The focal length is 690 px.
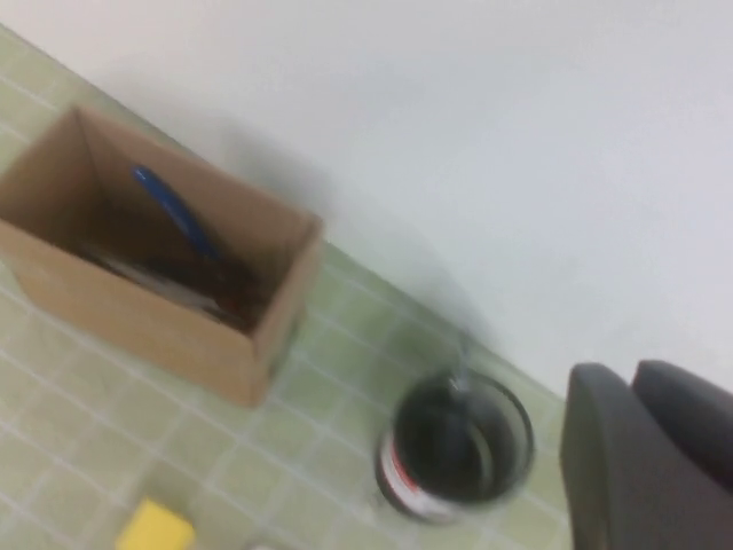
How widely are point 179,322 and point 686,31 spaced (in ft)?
0.998

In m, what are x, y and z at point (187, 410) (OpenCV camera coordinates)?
(-0.125, 0.095, 0.510)

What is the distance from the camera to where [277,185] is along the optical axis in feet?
1.866

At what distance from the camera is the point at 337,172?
508mm

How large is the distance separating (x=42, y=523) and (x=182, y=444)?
101mm

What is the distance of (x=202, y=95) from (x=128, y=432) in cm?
26.2

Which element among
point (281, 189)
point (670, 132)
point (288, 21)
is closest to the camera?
point (670, 132)

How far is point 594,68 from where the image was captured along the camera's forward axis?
0.331 metres

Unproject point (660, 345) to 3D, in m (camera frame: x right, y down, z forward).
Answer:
(0.192, 0.040, 0.439)

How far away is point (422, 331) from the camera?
57.1 cm

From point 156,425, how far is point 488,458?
237 millimetres

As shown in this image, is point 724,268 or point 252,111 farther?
point 252,111

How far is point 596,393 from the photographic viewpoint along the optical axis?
108 mm

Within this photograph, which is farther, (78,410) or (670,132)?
(78,410)

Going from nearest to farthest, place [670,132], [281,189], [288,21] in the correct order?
[670,132]
[288,21]
[281,189]

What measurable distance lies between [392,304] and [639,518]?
50.7 cm

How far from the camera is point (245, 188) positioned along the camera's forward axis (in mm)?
458

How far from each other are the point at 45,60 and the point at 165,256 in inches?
9.38

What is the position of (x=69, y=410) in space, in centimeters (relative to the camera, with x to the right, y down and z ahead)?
(-20.6, 9.2, 49.7)

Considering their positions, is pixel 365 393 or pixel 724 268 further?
pixel 365 393

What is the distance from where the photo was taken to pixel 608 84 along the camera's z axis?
33.2 centimetres

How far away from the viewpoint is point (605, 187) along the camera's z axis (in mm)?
375

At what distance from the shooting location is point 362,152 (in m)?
0.475
